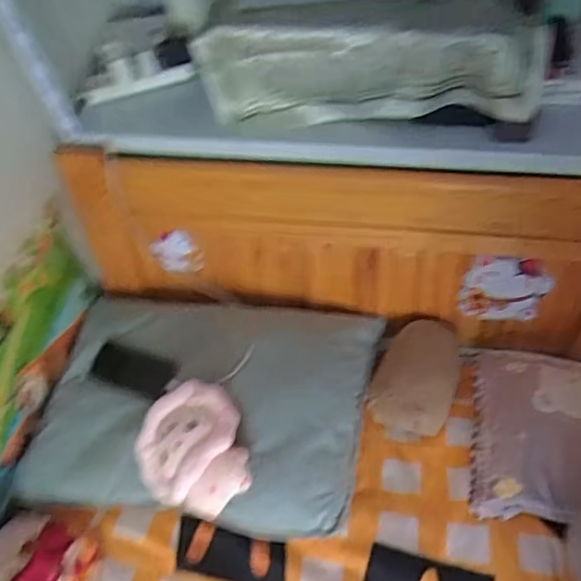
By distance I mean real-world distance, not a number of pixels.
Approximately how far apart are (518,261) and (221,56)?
1.927 ft

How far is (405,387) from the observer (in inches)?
40.49

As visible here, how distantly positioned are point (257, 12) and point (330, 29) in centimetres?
11.3

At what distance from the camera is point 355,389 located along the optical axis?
1.048 meters

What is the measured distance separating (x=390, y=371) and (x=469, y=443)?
0.601ft

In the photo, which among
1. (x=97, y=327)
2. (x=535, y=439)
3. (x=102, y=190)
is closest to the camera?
(x=535, y=439)

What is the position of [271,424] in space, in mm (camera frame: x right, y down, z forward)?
(-32, 225, 983)

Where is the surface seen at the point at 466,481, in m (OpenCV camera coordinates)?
(0.293, 0.318, 0.972)

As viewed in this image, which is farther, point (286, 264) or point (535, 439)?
point (286, 264)

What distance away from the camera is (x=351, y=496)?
945mm

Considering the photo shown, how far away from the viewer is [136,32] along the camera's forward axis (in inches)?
47.71

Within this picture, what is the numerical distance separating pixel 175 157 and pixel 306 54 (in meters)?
0.281

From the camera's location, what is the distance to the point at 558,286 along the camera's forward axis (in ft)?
3.249

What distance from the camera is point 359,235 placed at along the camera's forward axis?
1004 mm

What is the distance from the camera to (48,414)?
1.056 metres

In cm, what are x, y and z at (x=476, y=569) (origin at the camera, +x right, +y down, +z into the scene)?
(28.5, 42.6, 89.3)

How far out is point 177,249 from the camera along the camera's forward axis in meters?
1.140

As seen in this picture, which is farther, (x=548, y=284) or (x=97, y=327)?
(x=97, y=327)

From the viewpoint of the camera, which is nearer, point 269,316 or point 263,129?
point 263,129

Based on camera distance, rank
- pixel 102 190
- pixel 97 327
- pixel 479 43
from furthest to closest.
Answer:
pixel 97 327 → pixel 102 190 → pixel 479 43

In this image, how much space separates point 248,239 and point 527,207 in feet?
1.530

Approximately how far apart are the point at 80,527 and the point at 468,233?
82.5cm

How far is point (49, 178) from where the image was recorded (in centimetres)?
105.5
